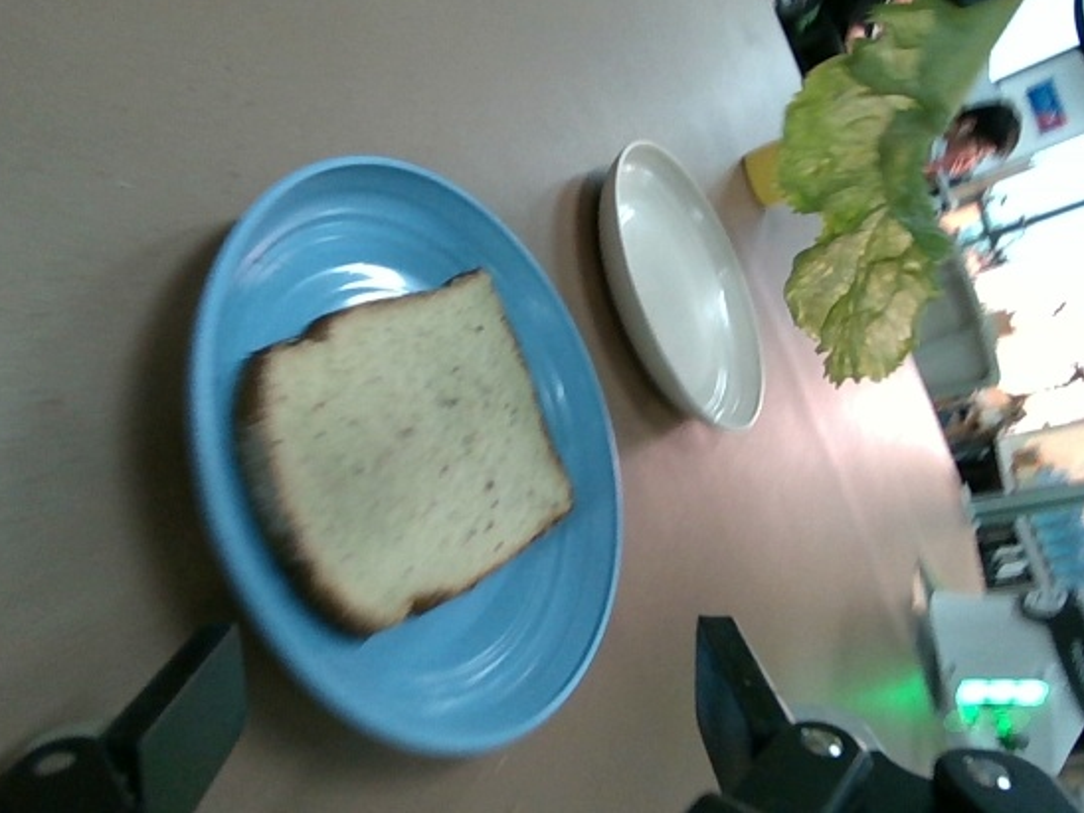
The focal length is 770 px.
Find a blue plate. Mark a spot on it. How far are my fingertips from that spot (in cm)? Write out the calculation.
Where the fingertips would meet: at (474, 636), depth ≈ 16.4 cm
Blue plate: at (537, 657), depth ≈ 26.7 cm
Forward = object depth - fingertip depth = 26.7 - 16.4 = 10.3 cm
Right of the fingertips ≈ 1.5 cm
Down from the fingertips ≈ 4.7 cm
Straight-line distance = sqrt(forward^2 + right^2 + down^2) = sqrt(10.3^2 + 1.5^2 + 4.7^2) = 11.4 cm
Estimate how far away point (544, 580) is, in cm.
29.3
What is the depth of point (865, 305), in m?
0.364
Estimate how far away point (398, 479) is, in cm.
23.2
